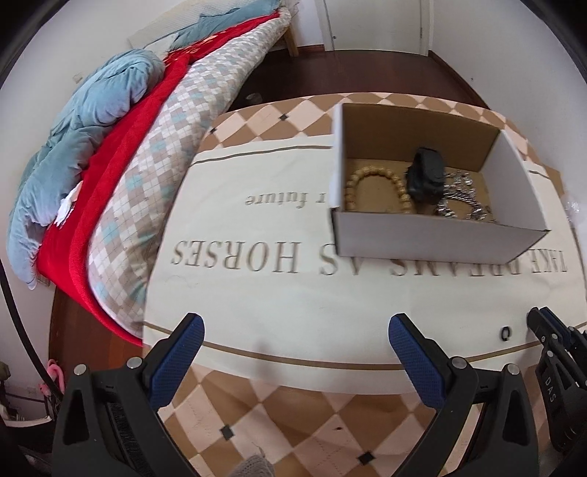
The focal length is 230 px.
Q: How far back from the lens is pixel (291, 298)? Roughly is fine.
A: Approx. 183 millimetres.
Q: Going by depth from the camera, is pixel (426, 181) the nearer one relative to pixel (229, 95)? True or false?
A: True.
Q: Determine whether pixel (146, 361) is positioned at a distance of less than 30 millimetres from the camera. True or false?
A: False.
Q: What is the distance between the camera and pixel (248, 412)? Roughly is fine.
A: Approx. 149 millimetres.
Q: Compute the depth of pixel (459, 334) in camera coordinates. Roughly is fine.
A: Approx. 139 millimetres.
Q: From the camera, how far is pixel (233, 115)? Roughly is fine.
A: Approx. 321 millimetres.
